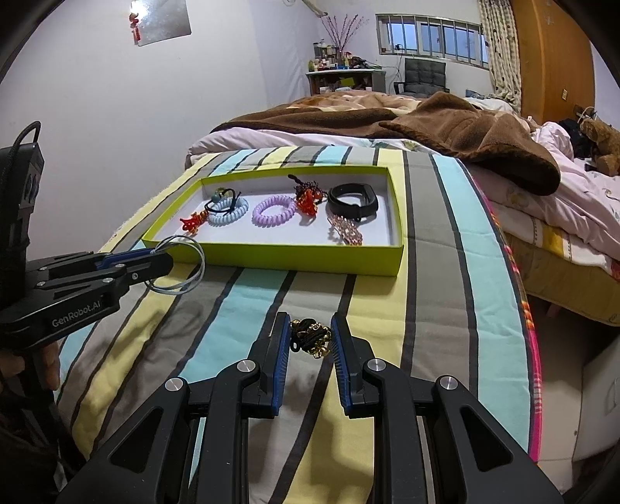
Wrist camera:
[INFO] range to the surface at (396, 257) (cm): 17.7
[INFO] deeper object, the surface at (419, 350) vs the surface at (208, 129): surface at (208, 129)
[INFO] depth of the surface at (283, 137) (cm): 63.7
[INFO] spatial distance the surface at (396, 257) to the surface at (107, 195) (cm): 140.9
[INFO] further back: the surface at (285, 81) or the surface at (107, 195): surface at (285, 81)
